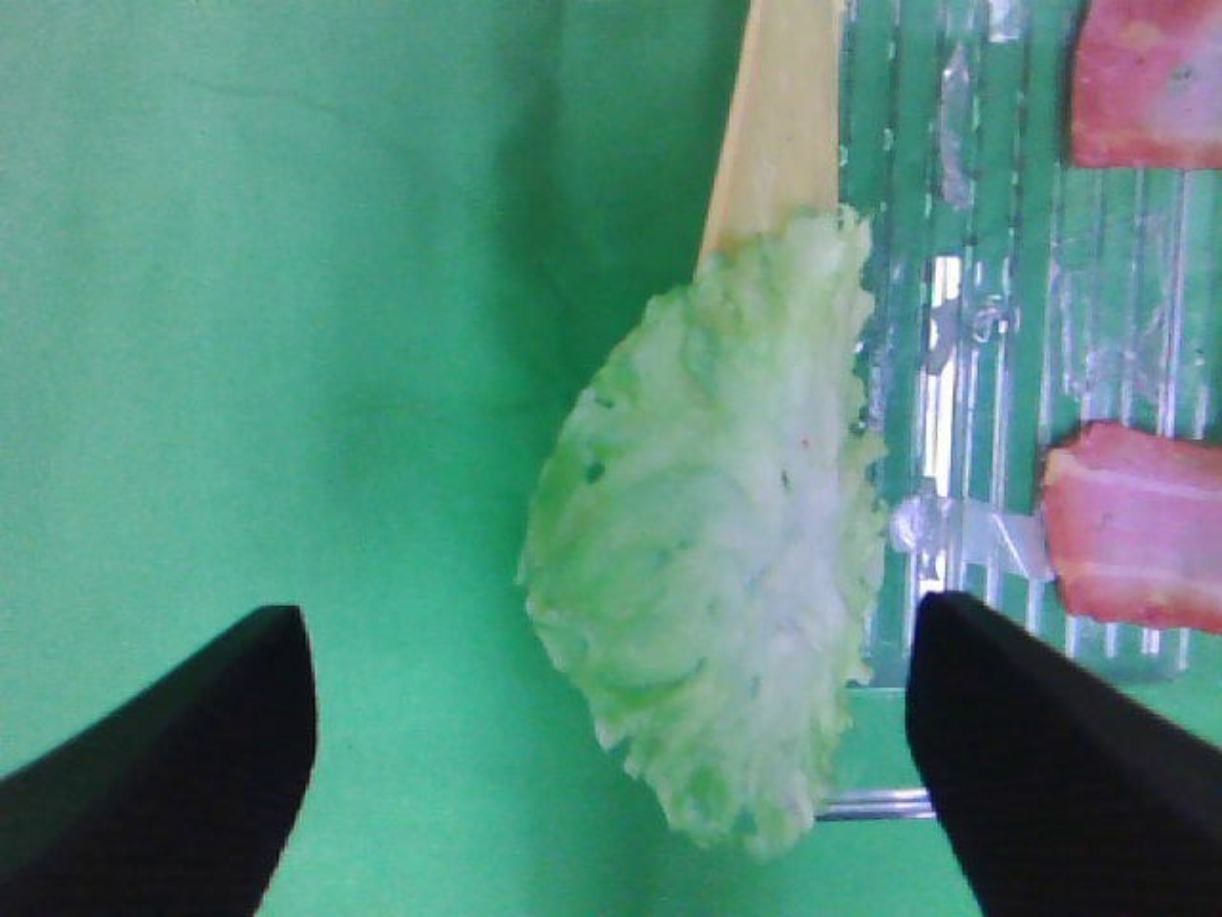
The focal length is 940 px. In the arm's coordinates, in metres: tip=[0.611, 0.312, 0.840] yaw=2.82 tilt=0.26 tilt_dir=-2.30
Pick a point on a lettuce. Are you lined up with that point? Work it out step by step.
Lettuce: at (701, 568)
Spot straight below the gripper: (580, 581)
Offset right in the image ≈ 0.022 m
Offset up in the image ≈ -0.001 m
Image right, in the arm's axes = (cos(yaw), sin(yaw)) = (cos(2.82), sin(2.82)) = (-0.949, 0.316)
Image up, in the arm's axes = (-sin(yaw), cos(yaw)) = (-0.316, -0.949)
Move = offset right × image right + offset up × image up = 0.022 × (-0.949, 0.316) + (-0.001) × (-0.316, -0.949) = (-0.021, 0.008) m
New position = tip + move = (0.611, 0.312) + (-0.021, 0.008) = (0.590, 0.320) m
Length of the move = √((-0.021)² + 0.008²) = 0.022 m
Lined up (within 0.02 m)? 0.022 ≥ 0.02, so no
